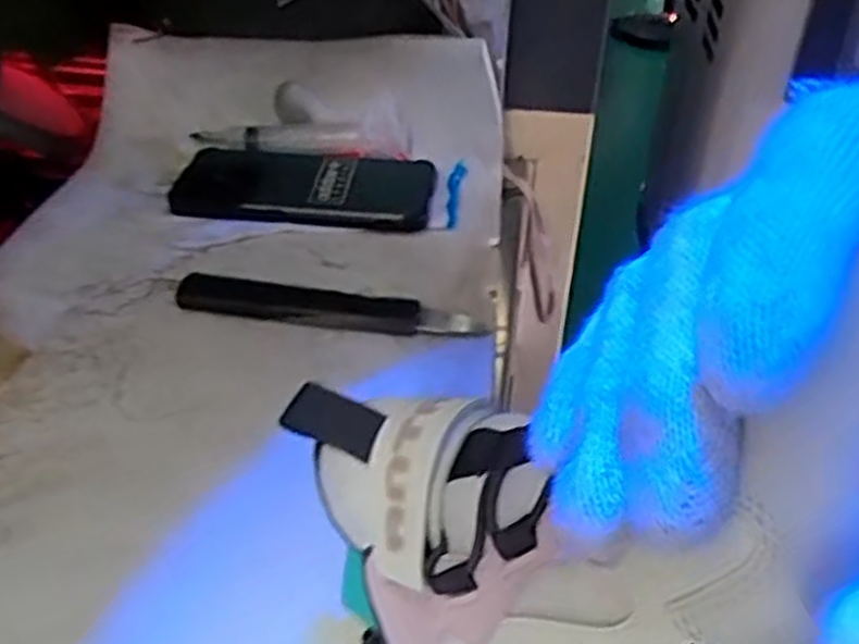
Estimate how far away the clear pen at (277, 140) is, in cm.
60.2
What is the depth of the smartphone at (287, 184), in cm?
57.0
